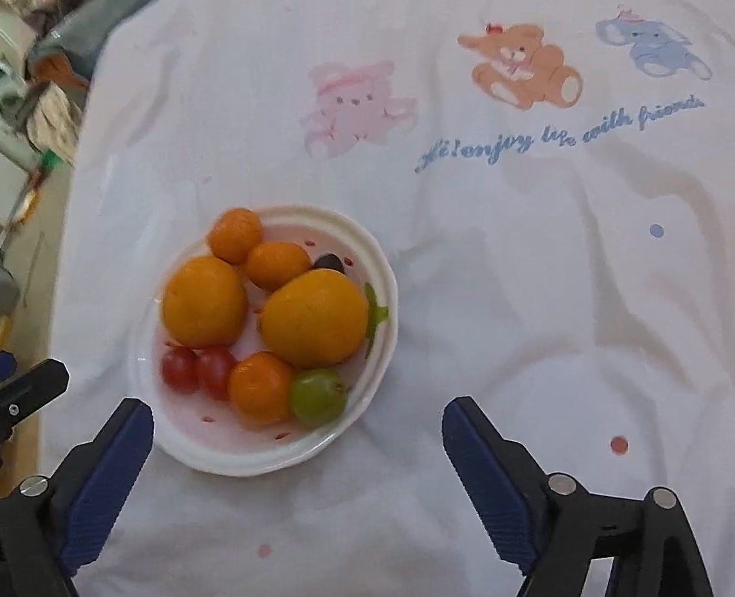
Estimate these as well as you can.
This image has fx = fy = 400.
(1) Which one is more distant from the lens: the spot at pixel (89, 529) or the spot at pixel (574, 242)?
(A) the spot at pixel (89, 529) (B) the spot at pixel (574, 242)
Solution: B
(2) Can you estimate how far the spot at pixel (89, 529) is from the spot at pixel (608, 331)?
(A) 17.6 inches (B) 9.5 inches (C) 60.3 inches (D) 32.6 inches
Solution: B
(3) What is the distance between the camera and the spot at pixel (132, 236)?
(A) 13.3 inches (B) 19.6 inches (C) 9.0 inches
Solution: A
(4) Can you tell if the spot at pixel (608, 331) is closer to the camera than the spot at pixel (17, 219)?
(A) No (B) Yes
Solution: B
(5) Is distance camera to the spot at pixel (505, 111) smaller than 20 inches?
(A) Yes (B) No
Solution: A
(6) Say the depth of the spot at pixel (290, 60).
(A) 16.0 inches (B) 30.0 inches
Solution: A
